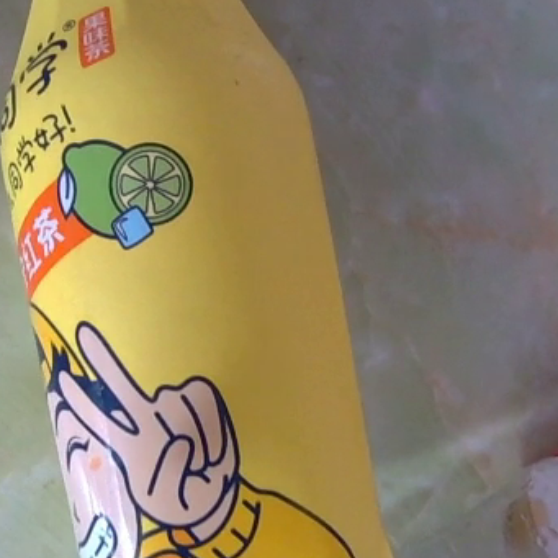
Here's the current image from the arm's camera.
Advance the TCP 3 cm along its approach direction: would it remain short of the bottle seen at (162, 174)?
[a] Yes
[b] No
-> [a]
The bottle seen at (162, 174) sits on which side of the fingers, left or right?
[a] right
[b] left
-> [b]
